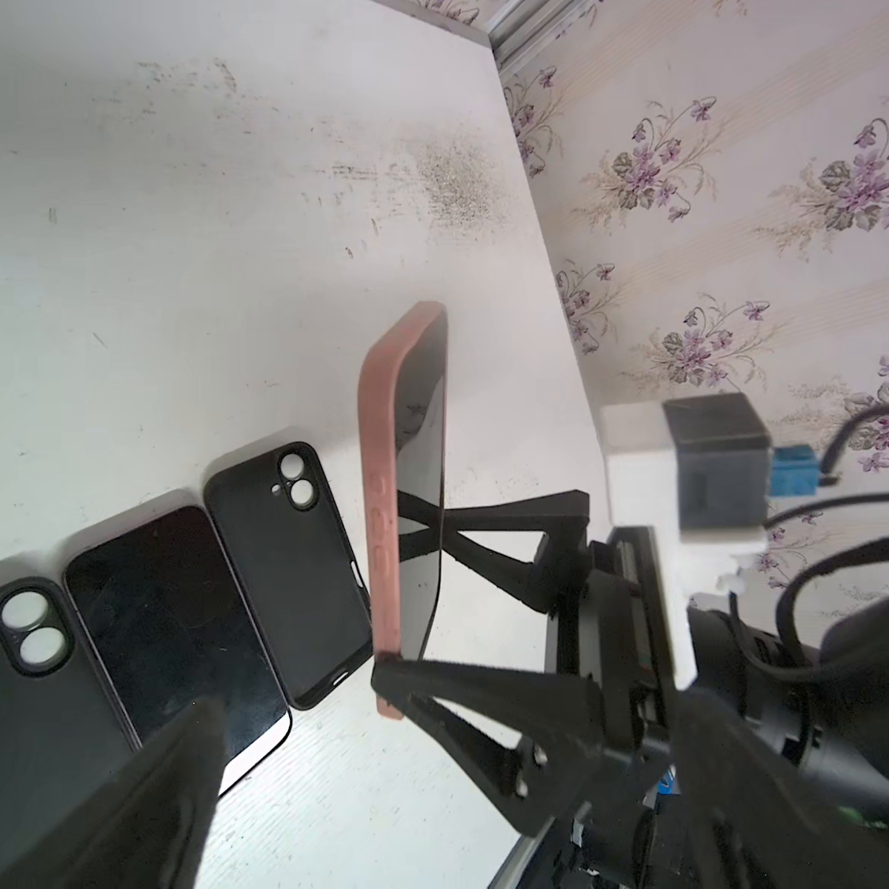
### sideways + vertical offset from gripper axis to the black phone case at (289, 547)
left by 0.107 m, then down by 0.116 m

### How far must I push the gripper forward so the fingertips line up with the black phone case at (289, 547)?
0.196 m

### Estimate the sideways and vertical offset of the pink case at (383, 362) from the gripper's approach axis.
left by 0.021 m, then up by 0.041 m

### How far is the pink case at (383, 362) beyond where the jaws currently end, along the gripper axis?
0.075 m

